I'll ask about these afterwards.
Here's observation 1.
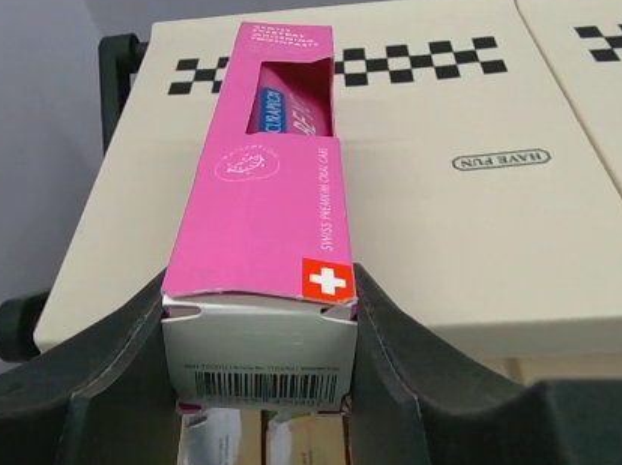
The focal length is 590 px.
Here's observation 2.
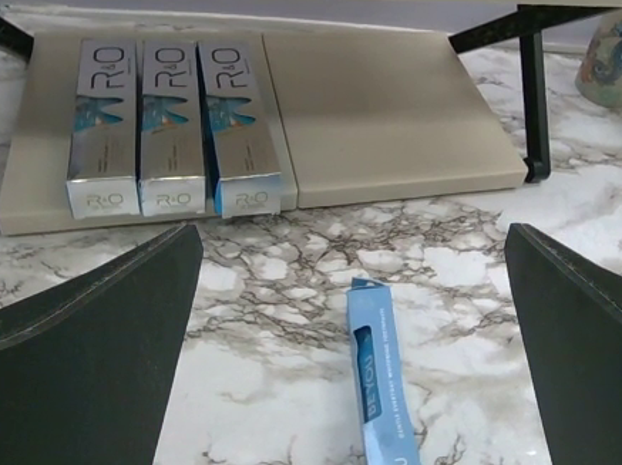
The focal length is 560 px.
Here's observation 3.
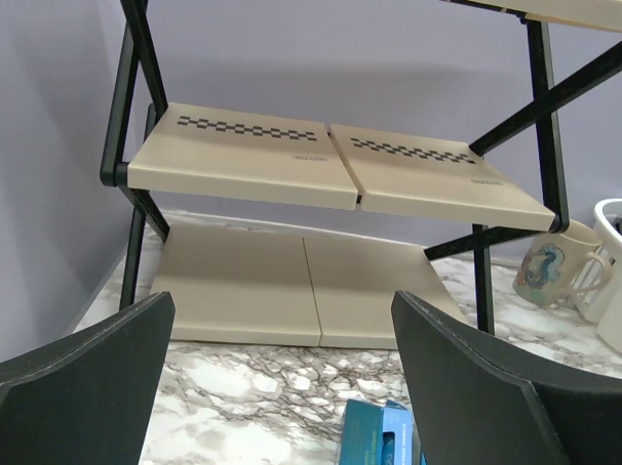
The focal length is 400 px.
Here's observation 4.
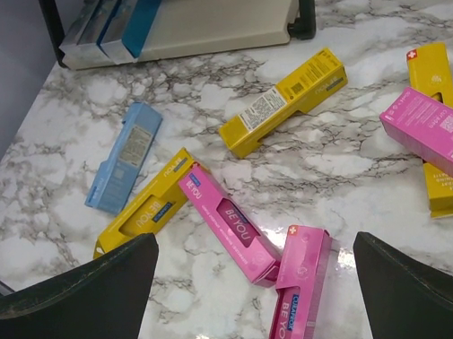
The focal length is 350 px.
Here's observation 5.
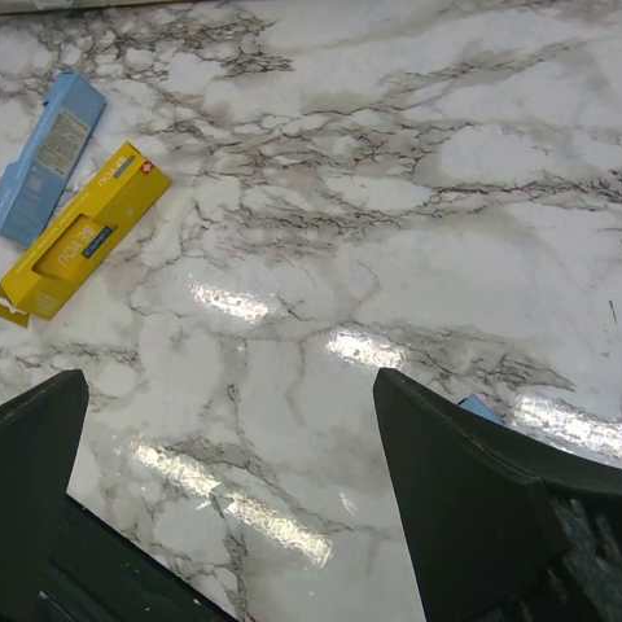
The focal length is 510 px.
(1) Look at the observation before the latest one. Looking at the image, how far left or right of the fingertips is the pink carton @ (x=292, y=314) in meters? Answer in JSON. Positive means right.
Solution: {"right_m": 0.029}
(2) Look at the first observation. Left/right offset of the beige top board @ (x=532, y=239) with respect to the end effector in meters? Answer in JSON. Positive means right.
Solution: {"right_m": 0.097}
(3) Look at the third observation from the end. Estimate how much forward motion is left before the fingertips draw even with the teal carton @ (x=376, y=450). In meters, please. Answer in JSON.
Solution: {"result_m": 0.017}
